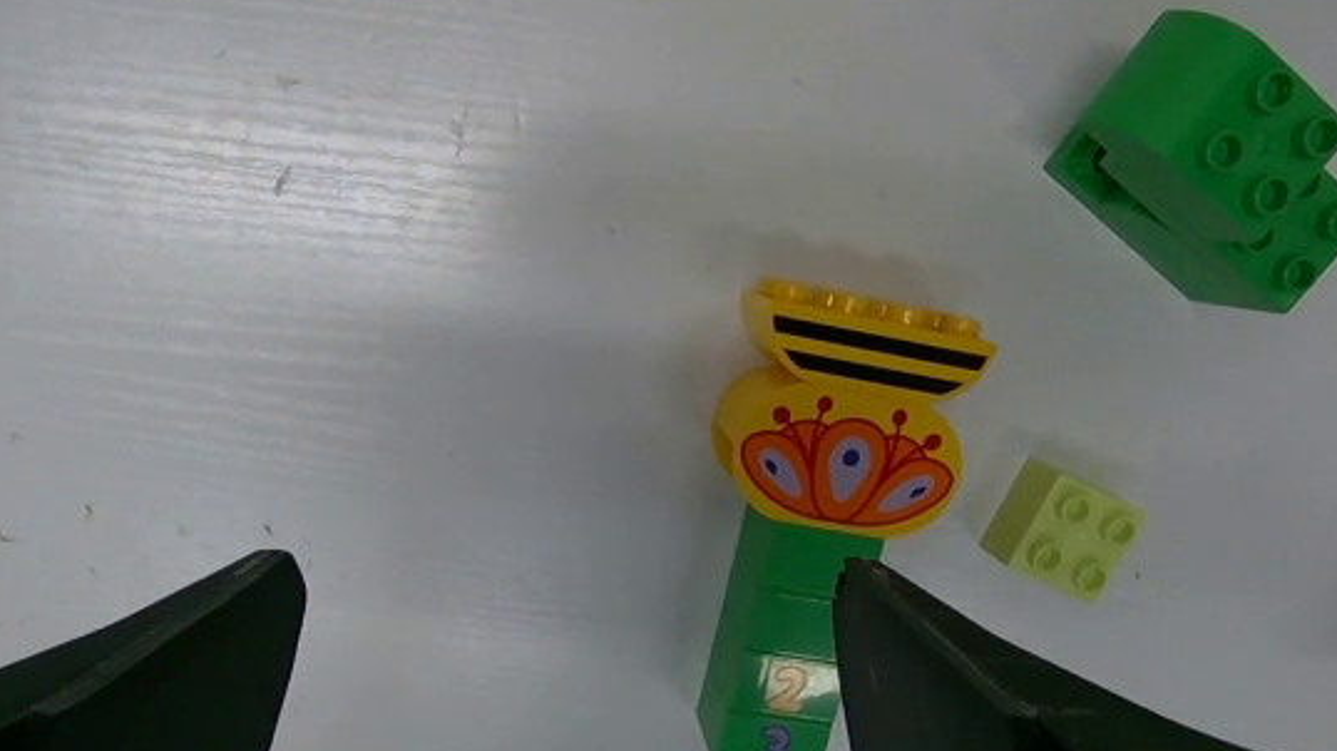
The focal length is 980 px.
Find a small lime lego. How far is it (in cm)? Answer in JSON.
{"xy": [1064, 525], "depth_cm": 28.4}
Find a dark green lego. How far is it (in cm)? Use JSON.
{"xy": [1213, 162], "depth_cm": 21.7}
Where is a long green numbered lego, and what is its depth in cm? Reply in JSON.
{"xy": [779, 670], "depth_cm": 27.6}
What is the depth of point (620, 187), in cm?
26.9
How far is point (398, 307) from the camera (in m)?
0.273
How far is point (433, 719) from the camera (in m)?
0.306
